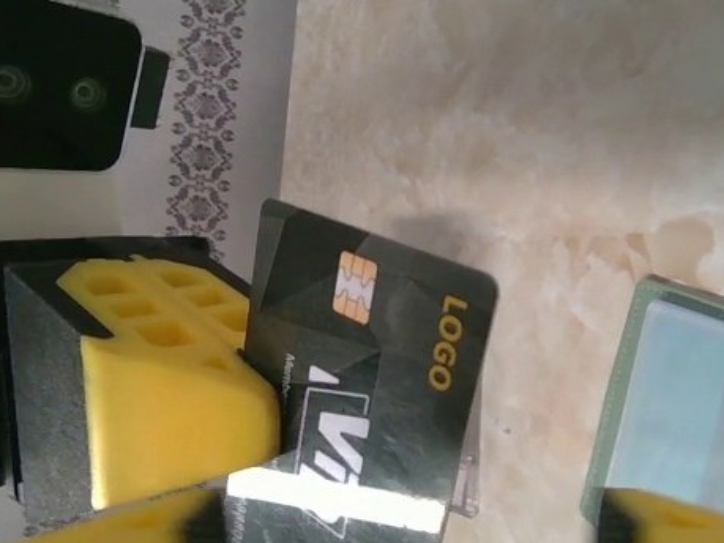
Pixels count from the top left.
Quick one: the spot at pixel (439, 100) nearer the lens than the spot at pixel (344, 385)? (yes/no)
No.
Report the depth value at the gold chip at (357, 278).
110 mm.
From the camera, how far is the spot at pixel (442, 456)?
103 mm.
